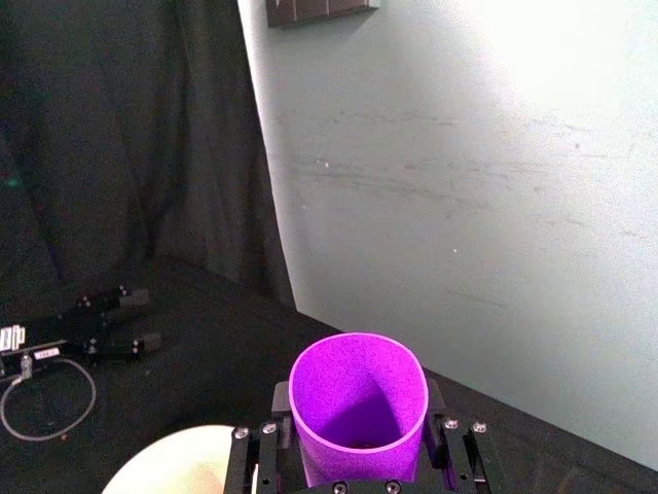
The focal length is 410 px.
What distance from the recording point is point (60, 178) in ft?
2.588

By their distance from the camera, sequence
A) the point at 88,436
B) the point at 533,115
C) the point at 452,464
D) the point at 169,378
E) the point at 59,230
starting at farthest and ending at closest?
the point at 59,230
the point at 533,115
the point at 169,378
the point at 88,436
the point at 452,464

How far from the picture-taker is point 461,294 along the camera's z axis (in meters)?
0.794

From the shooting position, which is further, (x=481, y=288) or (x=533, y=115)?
(x=481, y=288)

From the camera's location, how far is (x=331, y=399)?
166 mm

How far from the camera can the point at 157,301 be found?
74.1 centimetres

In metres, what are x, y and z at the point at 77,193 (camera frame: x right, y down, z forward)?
(-0.510, -0.109, 0.817)

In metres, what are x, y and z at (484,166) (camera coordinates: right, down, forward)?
(0.264, -0.138, 0.682)

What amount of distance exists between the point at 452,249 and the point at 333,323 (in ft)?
1.445

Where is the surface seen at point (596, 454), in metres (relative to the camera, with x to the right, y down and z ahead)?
(0.262, 0.202, 0.391)

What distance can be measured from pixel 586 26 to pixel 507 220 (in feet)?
0.965

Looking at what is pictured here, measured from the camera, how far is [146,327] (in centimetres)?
65.9

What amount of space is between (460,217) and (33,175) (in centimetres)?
80.3

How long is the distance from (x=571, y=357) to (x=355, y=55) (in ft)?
2.216

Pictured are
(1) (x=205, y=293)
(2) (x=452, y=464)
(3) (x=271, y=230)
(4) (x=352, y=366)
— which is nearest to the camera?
(2) (x=452, y=464)

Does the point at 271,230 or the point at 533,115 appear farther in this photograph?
the point at 271,230

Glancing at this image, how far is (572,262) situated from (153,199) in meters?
0.847

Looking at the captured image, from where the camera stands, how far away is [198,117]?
36.26 inches

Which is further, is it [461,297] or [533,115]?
[461,297]

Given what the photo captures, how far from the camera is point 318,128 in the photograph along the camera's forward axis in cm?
90.0

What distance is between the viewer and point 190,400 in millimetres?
502

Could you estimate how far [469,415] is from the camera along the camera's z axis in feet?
1.472

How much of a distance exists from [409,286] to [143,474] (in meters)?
0.641
